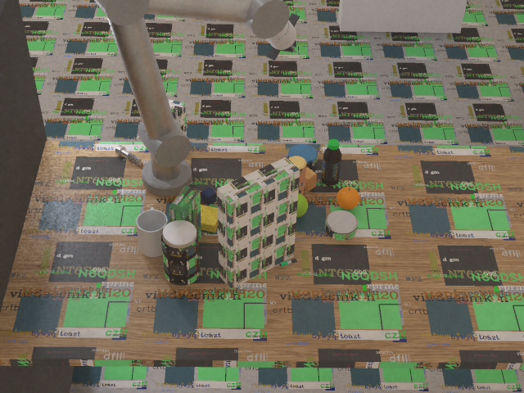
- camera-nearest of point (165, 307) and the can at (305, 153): Point (165, 307).
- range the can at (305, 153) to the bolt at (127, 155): 0.51 metres.
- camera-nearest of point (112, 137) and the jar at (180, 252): The jar at (180, 252).
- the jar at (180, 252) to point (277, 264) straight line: 0.28 metres.
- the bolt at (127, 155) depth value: 2.44 metres.
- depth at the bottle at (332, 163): 2.34 metres.
